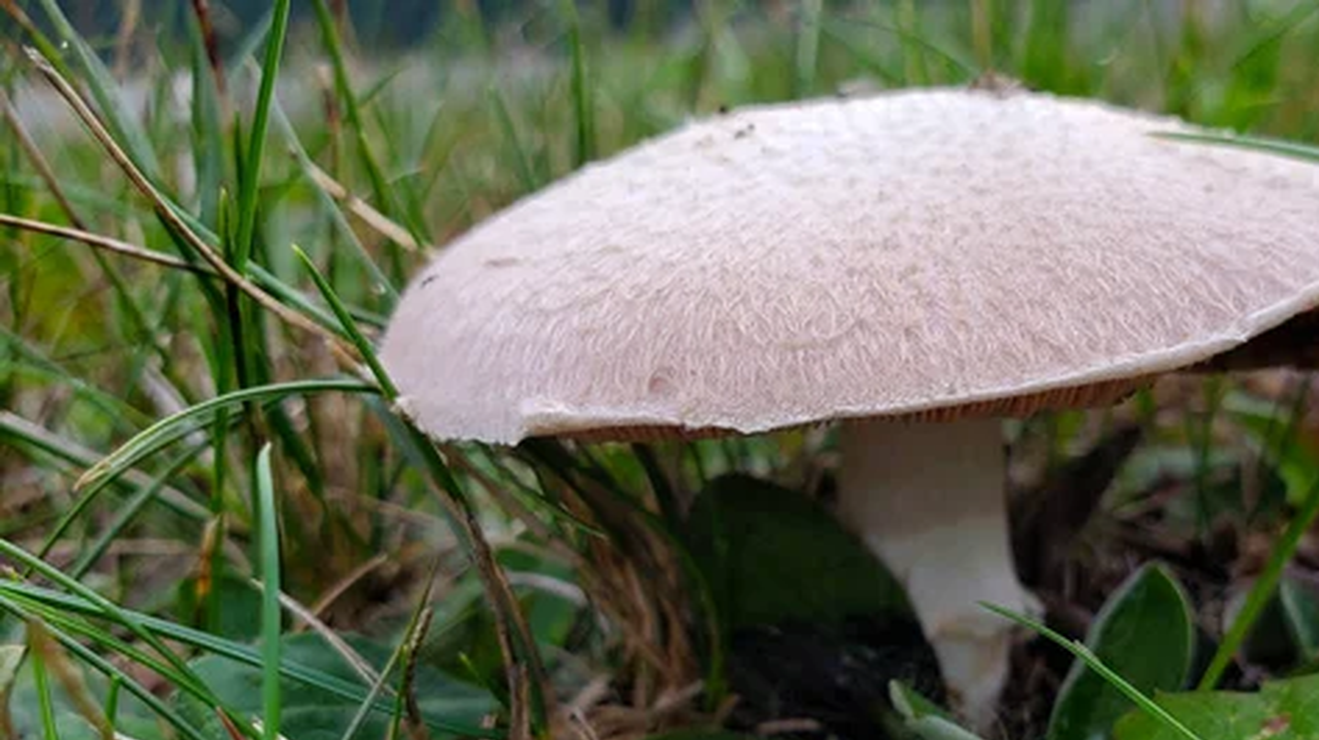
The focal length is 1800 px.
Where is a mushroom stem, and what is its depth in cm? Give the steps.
Location: (941, 541)
Edge pixels: (894, 421), (994, 716)
Size in pixels = sqrt((994 - 894)^2 + (716 - 421)^2) = 311 px
True size ≈ 3.0 cm
Depth = focal length * true size / size in pixels = 1800 * 3.0 / 311 = 17.4 cm
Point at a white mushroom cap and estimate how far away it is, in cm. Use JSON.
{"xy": [891, 274], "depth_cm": 13.7}
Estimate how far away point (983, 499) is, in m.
0.176
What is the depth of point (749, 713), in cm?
17.3
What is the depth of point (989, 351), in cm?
13.1
